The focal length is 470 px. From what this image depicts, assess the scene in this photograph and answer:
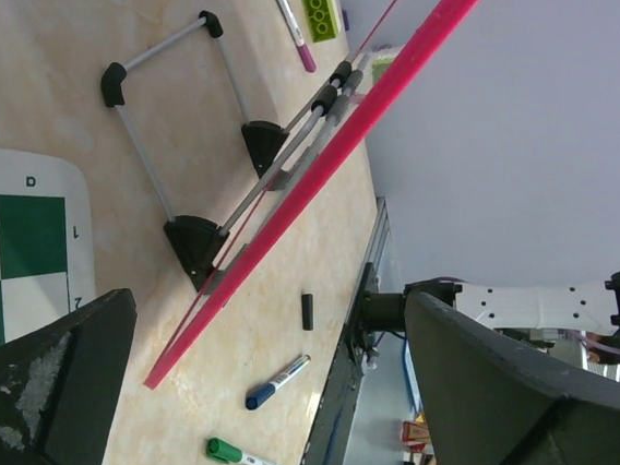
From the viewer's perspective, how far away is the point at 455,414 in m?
0.109

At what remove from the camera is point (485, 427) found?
3.78 inches

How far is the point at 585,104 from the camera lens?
32.69 inches

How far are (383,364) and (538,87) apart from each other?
0.555 metres

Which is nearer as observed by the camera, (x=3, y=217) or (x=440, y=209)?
(x=3, y=217)

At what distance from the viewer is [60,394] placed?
0.094 metres

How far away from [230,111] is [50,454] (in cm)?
35.1

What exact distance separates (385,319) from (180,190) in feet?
1.605

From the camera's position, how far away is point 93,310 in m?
0.119

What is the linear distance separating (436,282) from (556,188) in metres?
0.367

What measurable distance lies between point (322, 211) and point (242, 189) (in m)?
0.219

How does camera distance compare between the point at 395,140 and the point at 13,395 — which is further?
the point at 395,140

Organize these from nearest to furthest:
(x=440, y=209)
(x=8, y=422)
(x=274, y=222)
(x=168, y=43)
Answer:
(x=8, y=422)
(x=274, y=222)
(x=168, y=43)
(x=440, y=209)

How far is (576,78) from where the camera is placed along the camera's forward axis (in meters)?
0.812

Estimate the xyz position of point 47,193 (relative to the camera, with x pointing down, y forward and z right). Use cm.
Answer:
(-1.9, 22.0, -12.9)

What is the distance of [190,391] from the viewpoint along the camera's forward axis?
32.6 centimetres

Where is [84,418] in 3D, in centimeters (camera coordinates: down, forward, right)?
(4.5, 10.8, -5.5)

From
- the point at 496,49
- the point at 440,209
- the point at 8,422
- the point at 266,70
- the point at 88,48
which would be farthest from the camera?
the point at 440,209

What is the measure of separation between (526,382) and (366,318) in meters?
0.677

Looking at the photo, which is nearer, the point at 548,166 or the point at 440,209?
the point at 548,166

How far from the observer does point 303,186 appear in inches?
5.50

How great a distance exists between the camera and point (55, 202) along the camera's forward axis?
0.223 meters

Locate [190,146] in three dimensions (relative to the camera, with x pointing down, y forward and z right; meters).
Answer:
(-0.064, 0.346, -0.089)
